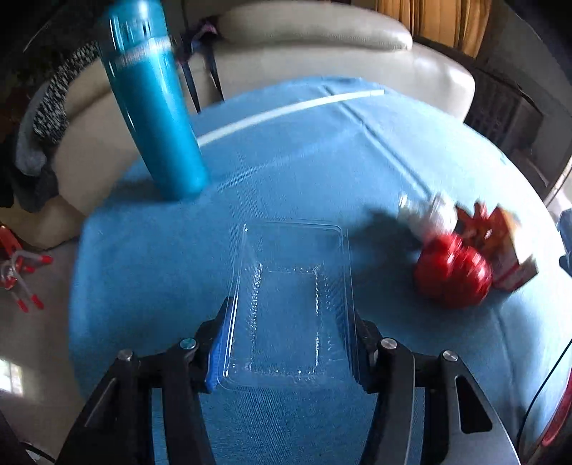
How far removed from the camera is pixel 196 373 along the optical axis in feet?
0.211

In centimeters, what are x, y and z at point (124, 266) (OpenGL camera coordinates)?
(-16.2, -2.1, -17.7)

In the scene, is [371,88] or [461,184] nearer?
[461,184]

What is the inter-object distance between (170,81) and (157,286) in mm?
184

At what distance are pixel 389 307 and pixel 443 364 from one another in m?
0.097

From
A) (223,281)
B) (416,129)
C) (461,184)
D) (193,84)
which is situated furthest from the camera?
(193,84)

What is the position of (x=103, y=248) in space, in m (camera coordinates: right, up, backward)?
(-0.211, -0.004, -0.190)

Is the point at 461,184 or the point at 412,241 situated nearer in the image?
the point at 412,241

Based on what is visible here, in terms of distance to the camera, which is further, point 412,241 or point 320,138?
point 320,138

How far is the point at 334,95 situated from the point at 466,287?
44.8 centimetres

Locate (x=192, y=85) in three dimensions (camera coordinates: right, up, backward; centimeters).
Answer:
(-23.5, 40.7, -41.0)

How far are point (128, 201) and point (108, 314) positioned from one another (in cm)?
15.4

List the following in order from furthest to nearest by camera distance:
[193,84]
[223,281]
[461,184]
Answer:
[193,84], [461,184], [223,281]

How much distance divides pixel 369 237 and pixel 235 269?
119mm

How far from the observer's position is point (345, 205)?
0.682ft

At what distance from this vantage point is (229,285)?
0.546 ft

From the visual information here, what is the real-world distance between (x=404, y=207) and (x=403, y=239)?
3.0cm

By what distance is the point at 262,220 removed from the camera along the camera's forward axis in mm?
200

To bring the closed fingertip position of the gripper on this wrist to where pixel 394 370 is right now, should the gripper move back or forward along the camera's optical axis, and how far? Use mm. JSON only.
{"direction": "back", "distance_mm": 71}

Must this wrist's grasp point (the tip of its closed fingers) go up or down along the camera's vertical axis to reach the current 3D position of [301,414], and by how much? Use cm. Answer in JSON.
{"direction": "down", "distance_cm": 7.6}

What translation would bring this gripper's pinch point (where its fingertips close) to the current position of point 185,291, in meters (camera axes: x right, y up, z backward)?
(-0.081, -0.003, -0.033)

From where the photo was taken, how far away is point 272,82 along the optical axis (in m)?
0.450

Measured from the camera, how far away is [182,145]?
0.609 feet

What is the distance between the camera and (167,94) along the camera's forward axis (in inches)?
5.41

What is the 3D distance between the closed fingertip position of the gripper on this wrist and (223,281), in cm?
6.2

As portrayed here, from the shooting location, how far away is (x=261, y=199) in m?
0.216

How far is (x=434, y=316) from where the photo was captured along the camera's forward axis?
5.61 inches
